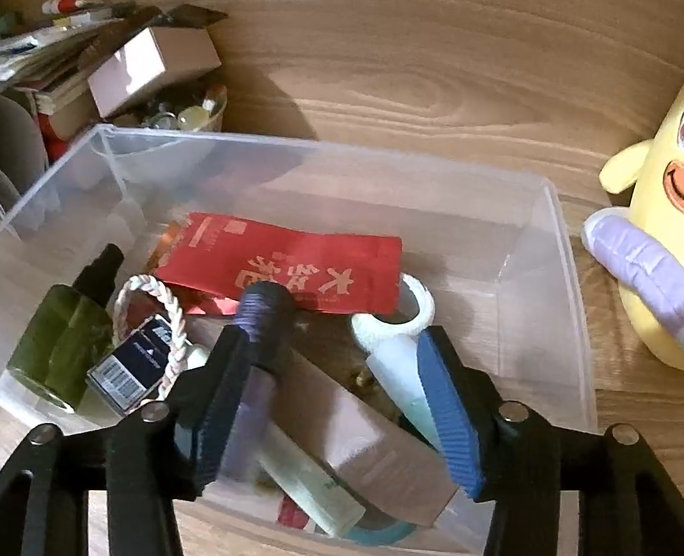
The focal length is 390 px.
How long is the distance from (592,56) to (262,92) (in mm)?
239

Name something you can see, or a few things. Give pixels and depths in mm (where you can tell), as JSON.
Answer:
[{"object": "white tape roll", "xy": [401, 318], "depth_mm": 176}, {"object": "clear plastic bin", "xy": [336, 153]}, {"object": "green bottle", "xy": [62, 338], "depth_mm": 153}, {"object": "red packet", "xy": [287, 262], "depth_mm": 195}, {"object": "dark purple tube", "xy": [261, 318], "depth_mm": 156}, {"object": "pinkish box", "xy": [356, 428], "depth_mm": 142}]

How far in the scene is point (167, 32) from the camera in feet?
0.660

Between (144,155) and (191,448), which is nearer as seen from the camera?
(191,448)

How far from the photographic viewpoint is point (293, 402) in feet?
0.498

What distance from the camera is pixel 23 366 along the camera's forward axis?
13.3 cm

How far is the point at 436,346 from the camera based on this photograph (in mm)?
103

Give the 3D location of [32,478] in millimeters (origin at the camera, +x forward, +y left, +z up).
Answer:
(53, 60, -42)

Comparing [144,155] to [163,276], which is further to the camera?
[144,155]

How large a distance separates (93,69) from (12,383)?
218 mm

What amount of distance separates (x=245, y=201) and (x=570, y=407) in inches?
7.32

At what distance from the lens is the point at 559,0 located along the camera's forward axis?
6.47 inches

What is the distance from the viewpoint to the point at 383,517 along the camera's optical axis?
0.120m

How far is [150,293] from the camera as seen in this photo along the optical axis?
0.176 meters

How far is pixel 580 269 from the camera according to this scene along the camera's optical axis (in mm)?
226

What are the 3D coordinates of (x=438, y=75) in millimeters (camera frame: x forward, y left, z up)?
(230, -65, 132)

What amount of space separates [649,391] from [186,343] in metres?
0.246

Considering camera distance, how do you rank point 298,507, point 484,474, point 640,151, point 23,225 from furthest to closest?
point 640,151, point 23,225, point 298,507, point 484,474
